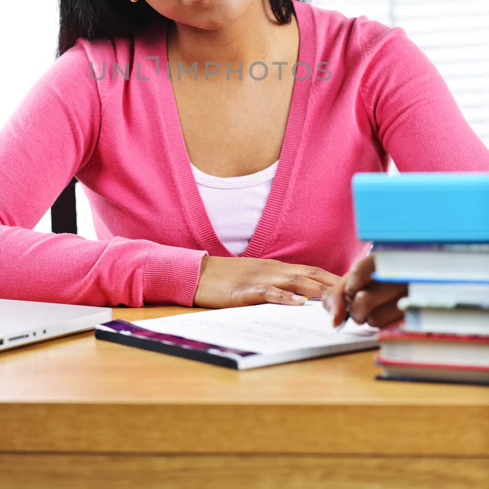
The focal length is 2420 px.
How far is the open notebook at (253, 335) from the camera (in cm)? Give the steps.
Endpoints: (95, 330), (376, 346)
Real size ≈ 21.5 cm
Size in the image = √((376 - 95)² + (346 - 330)²) = 281 px
Distance = focal length × real size / size in the image = 2420 × 21.5 / 281 = 185.2 cm
